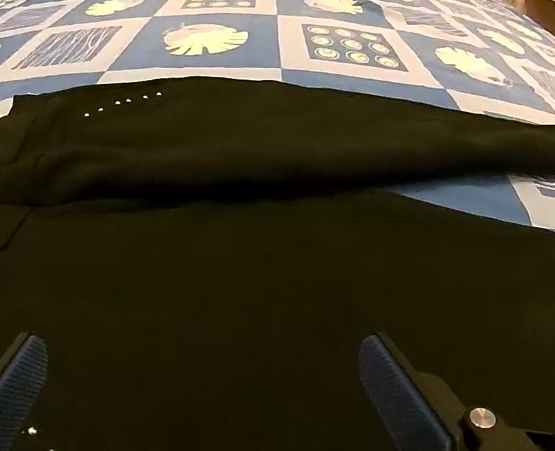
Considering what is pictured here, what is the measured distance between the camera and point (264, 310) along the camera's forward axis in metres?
0.222

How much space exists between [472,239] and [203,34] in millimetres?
485

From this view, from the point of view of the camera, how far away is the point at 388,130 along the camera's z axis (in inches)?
13.66

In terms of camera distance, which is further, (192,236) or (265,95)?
(265,95)

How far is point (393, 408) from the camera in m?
0.092

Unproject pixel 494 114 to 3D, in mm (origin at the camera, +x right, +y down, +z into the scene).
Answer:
(294, -142, 447)

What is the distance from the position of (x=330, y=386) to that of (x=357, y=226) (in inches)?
4.67

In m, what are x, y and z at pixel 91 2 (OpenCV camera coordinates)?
(-0.406, -0.527, 0.726)

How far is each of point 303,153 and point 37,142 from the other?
0.785 feet

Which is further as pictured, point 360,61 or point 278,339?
point 360,61

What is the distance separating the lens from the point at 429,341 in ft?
0.707

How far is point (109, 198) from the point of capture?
0.271 meters

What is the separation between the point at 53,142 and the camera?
309 mm

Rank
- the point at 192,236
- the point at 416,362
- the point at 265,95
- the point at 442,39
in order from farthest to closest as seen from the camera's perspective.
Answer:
the point at 442,39
the point at 265,95
the point at 192,236
the point at 416,362

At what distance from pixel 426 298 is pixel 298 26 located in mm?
520

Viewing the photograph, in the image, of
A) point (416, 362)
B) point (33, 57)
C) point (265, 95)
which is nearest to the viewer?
point (416, 362)

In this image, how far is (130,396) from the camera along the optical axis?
174 mm

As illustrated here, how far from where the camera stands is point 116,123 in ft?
1.098

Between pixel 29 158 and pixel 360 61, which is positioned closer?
pixel 29 158

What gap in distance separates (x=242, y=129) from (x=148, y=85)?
139 millimetres

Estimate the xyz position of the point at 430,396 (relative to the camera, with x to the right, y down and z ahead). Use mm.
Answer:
(37, 39, 80)

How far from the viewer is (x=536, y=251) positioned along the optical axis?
0.900 feet

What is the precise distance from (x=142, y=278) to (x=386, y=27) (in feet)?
2.160
